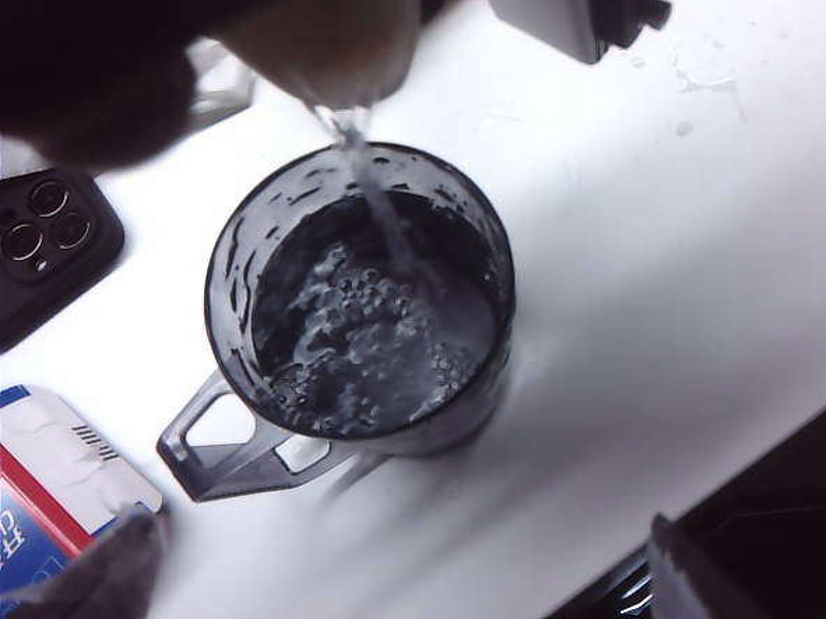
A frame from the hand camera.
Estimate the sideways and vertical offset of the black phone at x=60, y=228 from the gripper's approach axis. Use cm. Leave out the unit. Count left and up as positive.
(+15.6, -2.7)
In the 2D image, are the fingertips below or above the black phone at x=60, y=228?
below
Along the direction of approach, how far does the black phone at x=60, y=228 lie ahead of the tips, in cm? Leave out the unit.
17.4
